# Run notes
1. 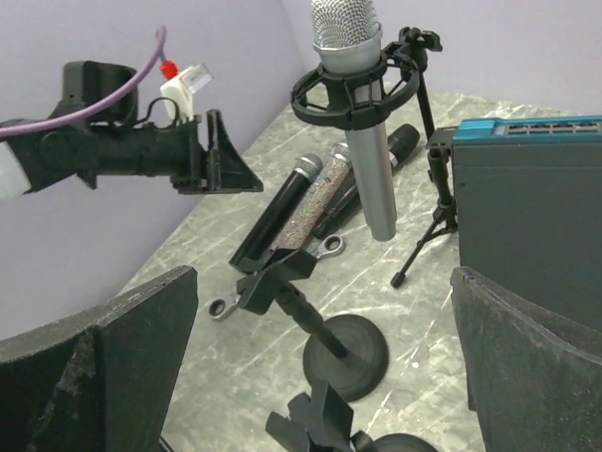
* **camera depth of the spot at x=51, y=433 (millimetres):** 80
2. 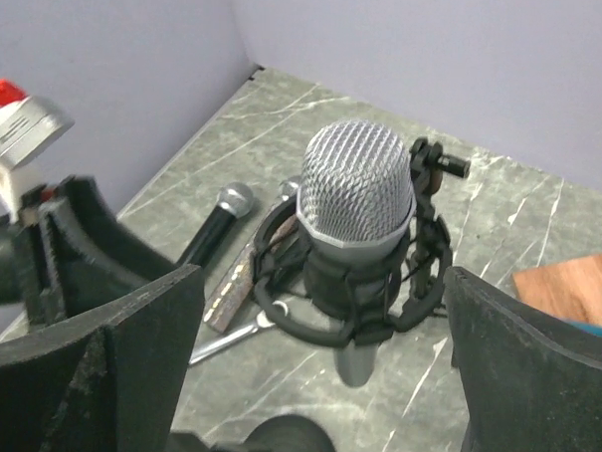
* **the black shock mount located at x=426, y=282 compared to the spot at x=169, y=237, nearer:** black shock mount located at x=426, y=282
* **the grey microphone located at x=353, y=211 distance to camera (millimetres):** 158
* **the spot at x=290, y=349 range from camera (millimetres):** 525
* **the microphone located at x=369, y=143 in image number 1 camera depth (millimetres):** 343
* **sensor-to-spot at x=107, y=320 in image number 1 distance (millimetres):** 99
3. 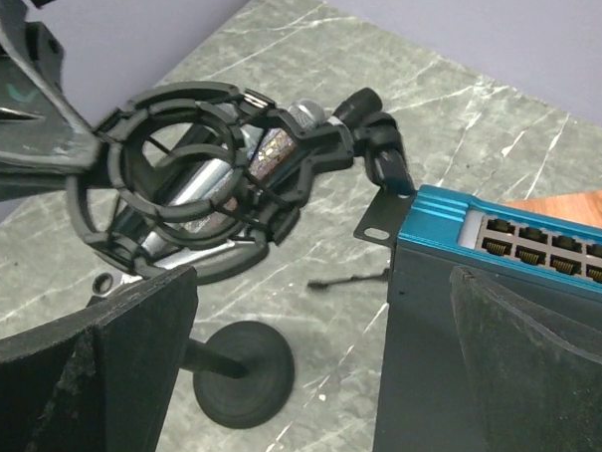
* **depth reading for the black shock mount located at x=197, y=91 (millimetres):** 191
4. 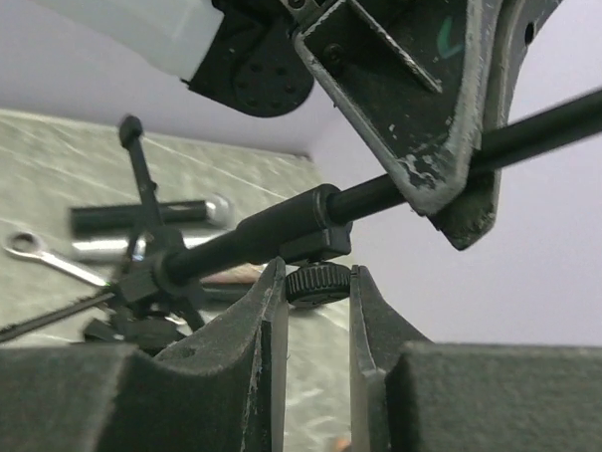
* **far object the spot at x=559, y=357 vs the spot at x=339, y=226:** spot at x=339, y=226
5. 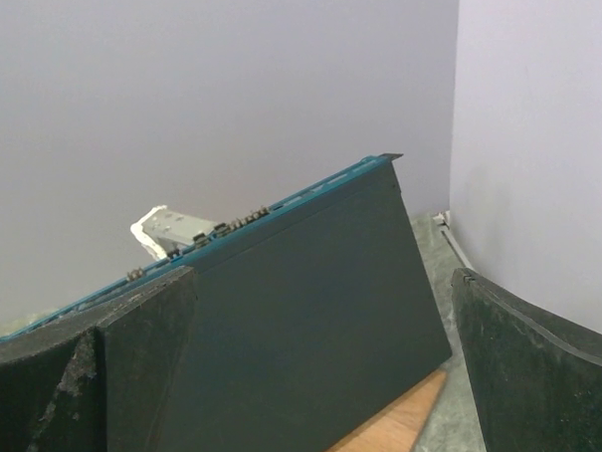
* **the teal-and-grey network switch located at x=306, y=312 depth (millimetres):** 477
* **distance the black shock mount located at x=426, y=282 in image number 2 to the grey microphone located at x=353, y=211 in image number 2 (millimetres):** 64
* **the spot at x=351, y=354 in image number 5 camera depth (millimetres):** 511
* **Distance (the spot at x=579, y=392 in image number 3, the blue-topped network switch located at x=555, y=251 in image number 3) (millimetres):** 126
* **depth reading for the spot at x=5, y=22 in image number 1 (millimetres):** 591
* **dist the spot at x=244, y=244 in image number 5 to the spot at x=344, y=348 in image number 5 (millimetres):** 179
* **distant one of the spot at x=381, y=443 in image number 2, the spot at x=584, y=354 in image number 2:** spot at x=381, y=443 in image number 2
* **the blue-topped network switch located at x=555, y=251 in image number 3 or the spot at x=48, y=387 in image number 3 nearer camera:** spot at x=48, y=387 in image number 3
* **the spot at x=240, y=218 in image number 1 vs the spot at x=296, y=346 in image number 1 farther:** spot at x=240, y=218 in image number 1
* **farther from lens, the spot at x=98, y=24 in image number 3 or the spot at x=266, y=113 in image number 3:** spot at x=98, y=24 in image number 3
